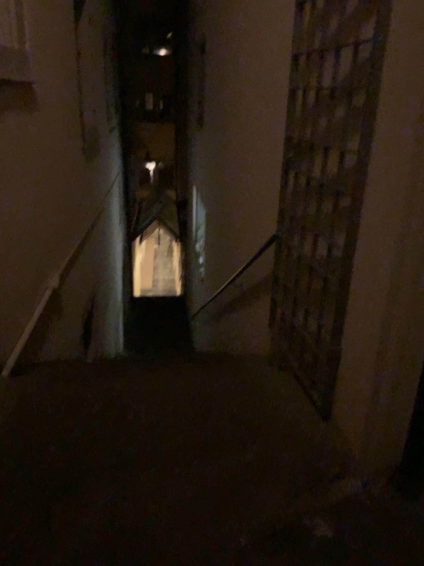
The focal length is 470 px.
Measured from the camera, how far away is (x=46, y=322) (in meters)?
3.86

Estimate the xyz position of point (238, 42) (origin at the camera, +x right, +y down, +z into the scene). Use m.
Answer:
(0.23, -1.99, 3.99)

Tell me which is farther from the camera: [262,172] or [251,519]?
[262,172]

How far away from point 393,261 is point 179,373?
1340 mm

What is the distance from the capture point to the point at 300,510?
5.46 feet

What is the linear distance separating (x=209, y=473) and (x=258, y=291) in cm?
225

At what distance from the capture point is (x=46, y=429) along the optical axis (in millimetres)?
2033

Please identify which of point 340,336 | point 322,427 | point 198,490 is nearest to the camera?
point 198,490

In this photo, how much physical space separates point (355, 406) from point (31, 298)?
2.42m

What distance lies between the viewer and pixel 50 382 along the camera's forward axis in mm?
2354

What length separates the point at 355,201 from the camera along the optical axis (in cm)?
176

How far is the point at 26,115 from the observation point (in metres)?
3.14

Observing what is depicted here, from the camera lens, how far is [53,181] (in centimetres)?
398

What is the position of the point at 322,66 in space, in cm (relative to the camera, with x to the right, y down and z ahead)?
(49, -92, 205)

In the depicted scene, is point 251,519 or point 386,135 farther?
point 251,519

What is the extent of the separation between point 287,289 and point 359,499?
111 cm

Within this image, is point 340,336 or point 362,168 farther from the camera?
point 340,336

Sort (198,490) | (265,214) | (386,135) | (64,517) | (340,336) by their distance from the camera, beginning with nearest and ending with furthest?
1. (386,135)
2. (64,517)
3. (198,490)
4. (340,336)
5. (265,214)

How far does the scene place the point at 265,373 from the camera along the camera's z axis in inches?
98.7

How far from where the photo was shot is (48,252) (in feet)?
12.7

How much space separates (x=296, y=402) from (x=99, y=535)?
1.08m

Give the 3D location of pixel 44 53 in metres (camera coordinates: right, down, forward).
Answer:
(-1.28, -1.71, 3.59)

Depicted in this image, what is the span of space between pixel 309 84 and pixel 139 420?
1.73 meters
